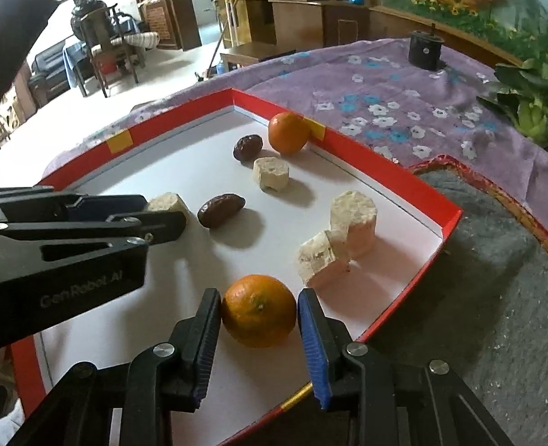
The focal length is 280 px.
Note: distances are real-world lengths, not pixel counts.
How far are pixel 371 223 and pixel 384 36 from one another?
143.6 cm

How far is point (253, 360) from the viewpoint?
120 millimetres

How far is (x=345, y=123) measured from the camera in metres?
0.265

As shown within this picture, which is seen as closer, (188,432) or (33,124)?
(188,432)

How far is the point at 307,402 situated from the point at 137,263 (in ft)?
0.323

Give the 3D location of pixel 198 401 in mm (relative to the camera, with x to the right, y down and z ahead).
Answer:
(-20, 49, 63)

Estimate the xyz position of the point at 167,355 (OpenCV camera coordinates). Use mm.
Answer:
(-31, 39, 70)

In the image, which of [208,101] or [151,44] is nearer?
[208,101]

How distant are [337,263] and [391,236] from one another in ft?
0.189

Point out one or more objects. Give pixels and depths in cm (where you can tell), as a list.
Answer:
- leafy green plant (536, 110)
- small black cylinder (425, 49): 35.5 cm
- small orange mandarin (259, 310): 10.5 cm

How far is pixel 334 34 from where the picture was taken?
1202 mm

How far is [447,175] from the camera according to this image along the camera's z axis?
7.83 inches

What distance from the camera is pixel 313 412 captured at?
10.8cm

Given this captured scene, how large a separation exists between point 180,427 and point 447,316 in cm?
15.4

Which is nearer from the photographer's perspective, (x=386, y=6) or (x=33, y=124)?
(x=386, y=6)

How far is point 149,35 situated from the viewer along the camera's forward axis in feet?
7.284

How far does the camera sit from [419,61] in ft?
1.240

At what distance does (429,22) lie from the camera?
0.853m
